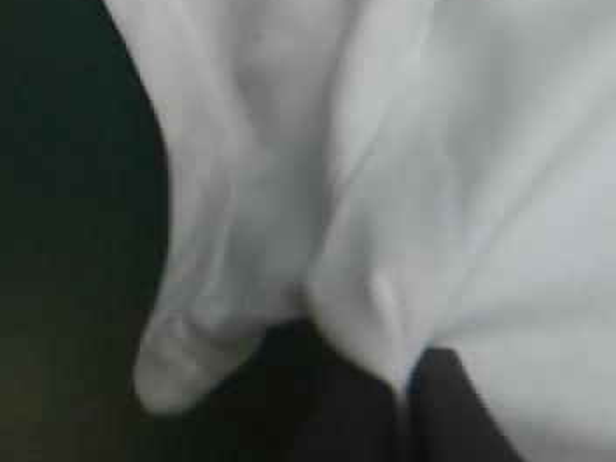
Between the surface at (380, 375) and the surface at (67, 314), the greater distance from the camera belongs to the surface at (67, 314).
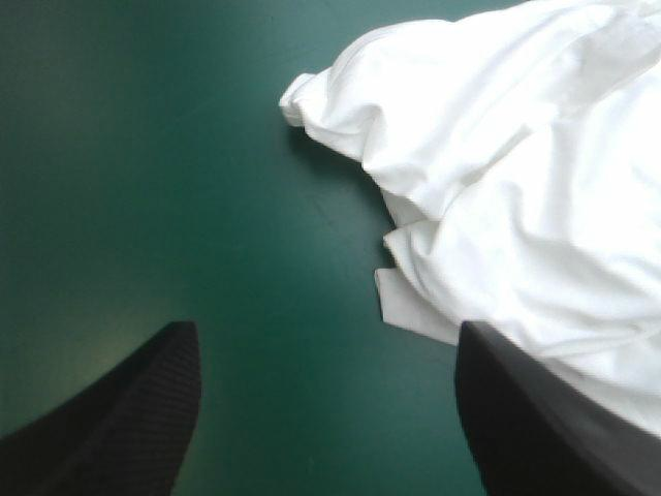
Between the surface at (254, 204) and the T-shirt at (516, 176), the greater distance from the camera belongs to the surface at (254, 204).
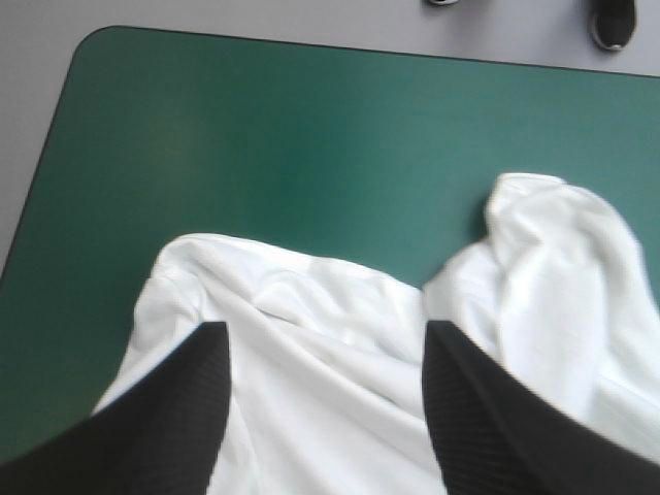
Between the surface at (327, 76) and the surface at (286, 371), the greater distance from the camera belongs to the surface at (327, 76).
